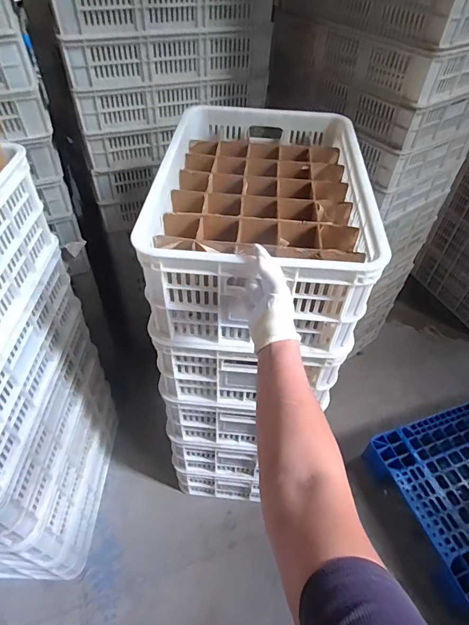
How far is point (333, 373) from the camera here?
0.88 m

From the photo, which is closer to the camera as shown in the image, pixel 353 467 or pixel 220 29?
pixel 220 29

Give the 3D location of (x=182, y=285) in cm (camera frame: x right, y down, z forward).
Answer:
(-9.2, -4.7, 69.4)

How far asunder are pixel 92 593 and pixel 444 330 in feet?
6.35

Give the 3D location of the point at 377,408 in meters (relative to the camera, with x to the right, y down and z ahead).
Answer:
(0.636, 0.427, 1.749)

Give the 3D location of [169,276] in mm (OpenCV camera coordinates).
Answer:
(-112, -62, 683)

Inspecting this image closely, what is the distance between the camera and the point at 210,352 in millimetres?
822

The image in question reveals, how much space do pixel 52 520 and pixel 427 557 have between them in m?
1.21

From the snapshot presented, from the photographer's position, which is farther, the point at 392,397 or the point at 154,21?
the point at 392,397

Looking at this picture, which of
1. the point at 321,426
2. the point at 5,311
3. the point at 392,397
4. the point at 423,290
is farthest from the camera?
the point at 423,290

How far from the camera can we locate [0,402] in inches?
31.49

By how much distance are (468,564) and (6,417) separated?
55.90 inches

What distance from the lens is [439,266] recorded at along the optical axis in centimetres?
219.2

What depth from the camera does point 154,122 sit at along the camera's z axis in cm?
120.9

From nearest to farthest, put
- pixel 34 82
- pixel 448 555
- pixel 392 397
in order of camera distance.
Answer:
pixel 34 82, pixel 448 555, pixel 392 397

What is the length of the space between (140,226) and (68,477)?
86.5 centimetres

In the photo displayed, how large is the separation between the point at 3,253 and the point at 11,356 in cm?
21.5

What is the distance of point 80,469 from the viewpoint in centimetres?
126.8

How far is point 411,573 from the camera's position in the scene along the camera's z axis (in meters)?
1.40

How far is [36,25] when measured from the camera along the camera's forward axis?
55.65 inches

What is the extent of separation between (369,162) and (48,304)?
0.99m

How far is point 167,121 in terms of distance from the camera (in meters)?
1.22

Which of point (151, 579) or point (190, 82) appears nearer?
point (190, 82)
